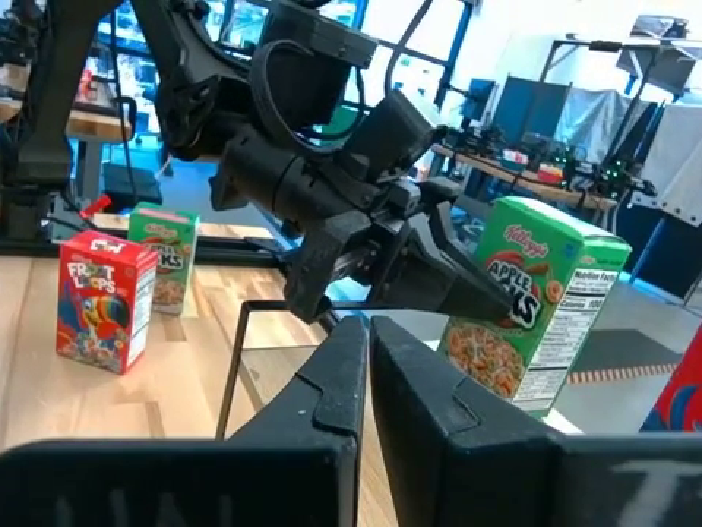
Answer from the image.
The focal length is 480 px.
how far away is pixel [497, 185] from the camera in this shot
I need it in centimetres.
387.1 cm
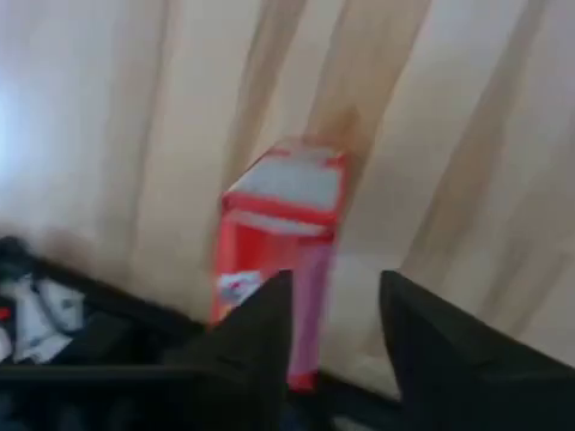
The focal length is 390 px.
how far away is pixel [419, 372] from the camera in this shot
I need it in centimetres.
7.8 cm
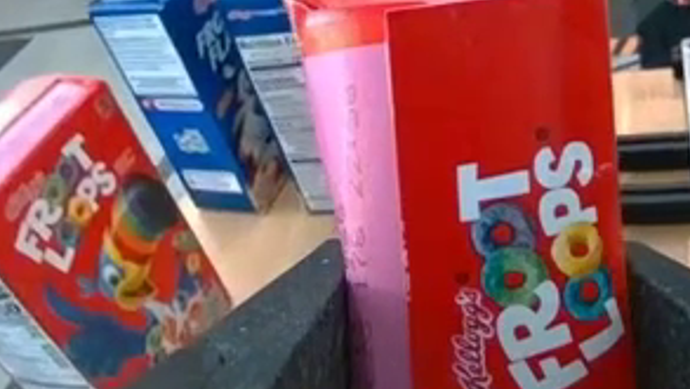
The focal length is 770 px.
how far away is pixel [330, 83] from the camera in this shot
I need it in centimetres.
9.1 cm
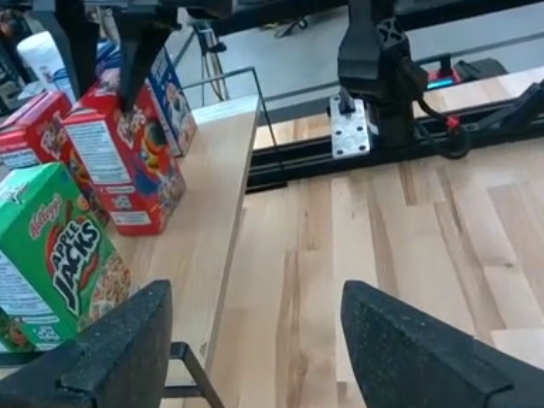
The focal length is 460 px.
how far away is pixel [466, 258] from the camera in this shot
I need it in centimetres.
48.6 cm
